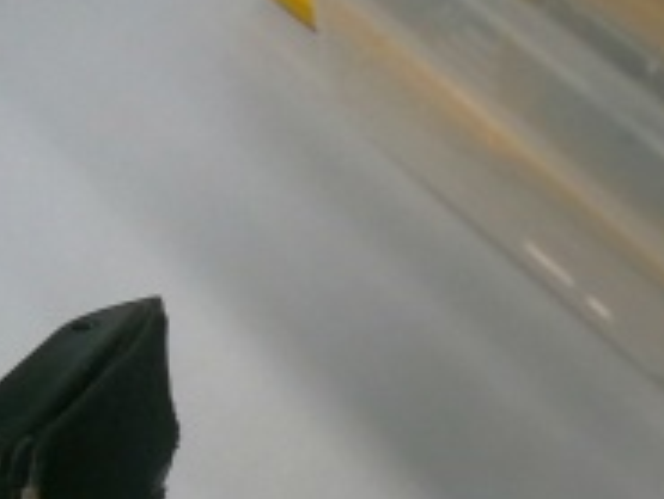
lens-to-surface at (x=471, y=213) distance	33 centimeters
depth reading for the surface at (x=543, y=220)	32 centimeters
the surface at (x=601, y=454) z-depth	28 centimeters
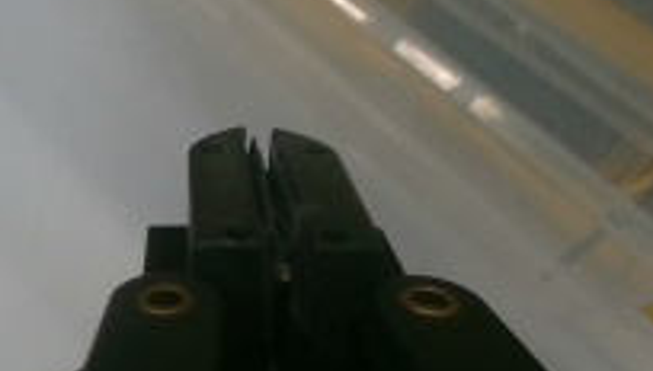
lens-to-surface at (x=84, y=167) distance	31 centimeters
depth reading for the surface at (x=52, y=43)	33 centimeters
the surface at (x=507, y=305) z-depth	32 centimeters
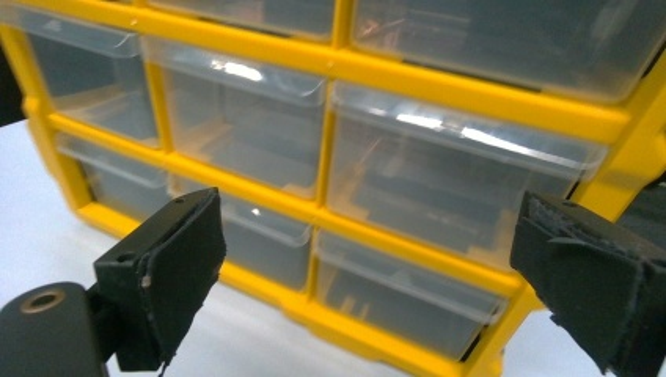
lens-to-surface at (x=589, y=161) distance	13 centimeters
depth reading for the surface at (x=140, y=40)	20 centimeters
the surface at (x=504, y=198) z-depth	16 centimeters
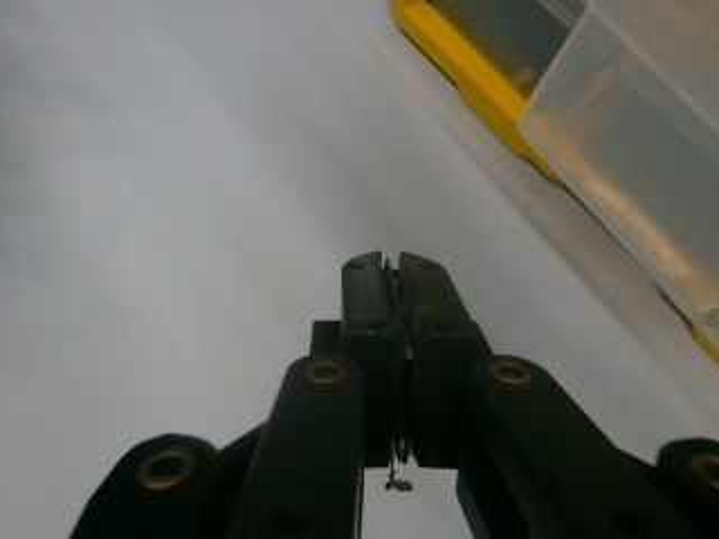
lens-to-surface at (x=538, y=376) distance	7 centimeters
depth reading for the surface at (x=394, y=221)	29 centimeters
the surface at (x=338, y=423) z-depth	6 centimeters
